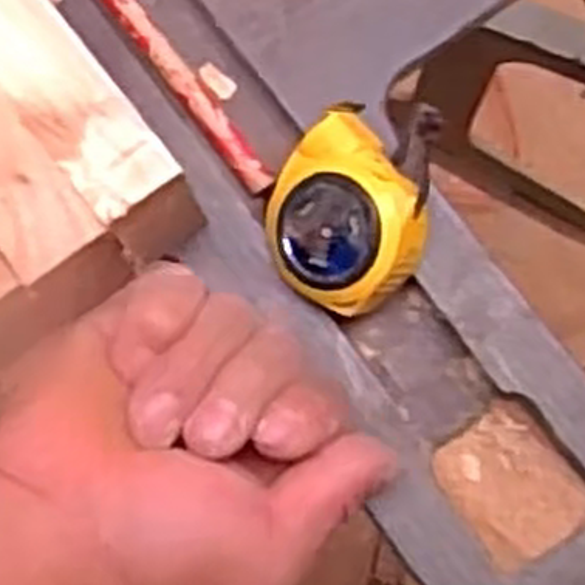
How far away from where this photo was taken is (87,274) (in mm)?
404

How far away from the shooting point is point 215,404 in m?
0.372

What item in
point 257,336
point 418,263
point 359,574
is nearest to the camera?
point 257,336

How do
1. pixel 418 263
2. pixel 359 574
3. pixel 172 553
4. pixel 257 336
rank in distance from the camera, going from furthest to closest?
1. pixel 359 574
2. pixel 418 263
3. pixel 257 336
4. pixel 172 553

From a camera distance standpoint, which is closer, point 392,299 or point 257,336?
point 257,336

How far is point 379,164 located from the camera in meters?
0.418

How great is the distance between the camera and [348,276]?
415 millimetres

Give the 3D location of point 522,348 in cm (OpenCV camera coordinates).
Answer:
(8.4, 2.1, 43.6)

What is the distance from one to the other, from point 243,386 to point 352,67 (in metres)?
0.146

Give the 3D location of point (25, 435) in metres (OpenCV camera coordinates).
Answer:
(-0.076, 0.041, 0.360)

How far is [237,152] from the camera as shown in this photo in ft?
1.494

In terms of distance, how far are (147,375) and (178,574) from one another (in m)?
0.061

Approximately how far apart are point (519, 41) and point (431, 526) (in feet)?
1.247

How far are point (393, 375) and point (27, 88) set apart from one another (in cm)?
16.9

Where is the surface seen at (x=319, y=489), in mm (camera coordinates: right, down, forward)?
(9, 61, 381)

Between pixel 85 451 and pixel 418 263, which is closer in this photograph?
pixel 85 451

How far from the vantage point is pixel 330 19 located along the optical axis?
0.460m

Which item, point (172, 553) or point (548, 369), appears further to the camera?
point (548, 369)

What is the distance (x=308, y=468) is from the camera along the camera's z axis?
38.4 cm

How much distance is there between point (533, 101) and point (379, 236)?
950mm

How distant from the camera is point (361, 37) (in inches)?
18.07

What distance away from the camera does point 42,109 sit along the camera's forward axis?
1.228ft

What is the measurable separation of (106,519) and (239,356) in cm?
6.3
